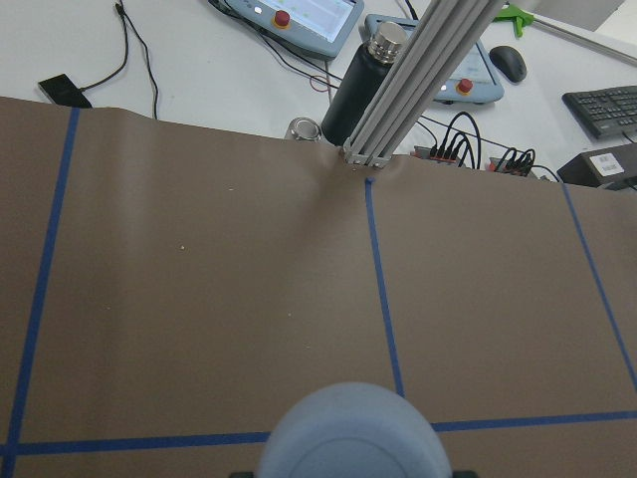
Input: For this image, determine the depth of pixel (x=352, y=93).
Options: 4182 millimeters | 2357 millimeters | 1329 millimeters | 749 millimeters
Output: 749 millimeters
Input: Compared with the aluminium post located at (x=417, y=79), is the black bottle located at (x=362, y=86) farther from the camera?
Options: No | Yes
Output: Yes
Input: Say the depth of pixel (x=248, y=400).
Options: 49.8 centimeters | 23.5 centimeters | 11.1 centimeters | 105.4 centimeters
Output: 49.8 centimeters
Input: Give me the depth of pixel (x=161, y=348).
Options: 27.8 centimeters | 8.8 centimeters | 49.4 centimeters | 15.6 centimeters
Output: 49.4 centimeters
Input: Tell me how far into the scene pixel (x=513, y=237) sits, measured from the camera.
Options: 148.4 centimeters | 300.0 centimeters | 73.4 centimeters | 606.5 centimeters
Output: 73.4 centimeters
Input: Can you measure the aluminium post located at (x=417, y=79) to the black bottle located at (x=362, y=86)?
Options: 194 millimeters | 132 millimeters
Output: 194 millimeters
